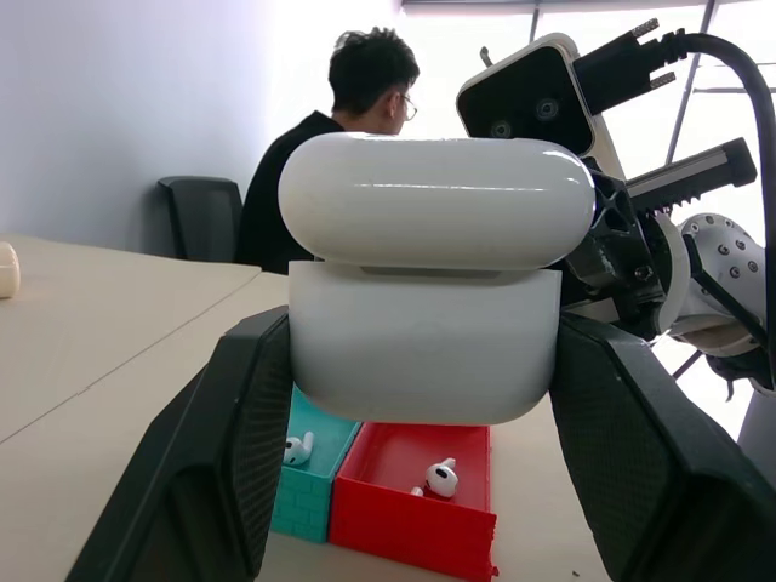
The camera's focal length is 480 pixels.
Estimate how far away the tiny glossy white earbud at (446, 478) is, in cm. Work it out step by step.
Real span ≈ 1.9 cm
Edge pixels: (426, 478), (457, 478)
Apparent span = 457 - 426 = 31 px
Distance = focal length × real span / apparent span = 480 × 1.9 / 31 = 29.4 cm
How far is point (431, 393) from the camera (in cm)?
8.6
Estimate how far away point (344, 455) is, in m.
0.272
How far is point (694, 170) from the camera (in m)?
0.153
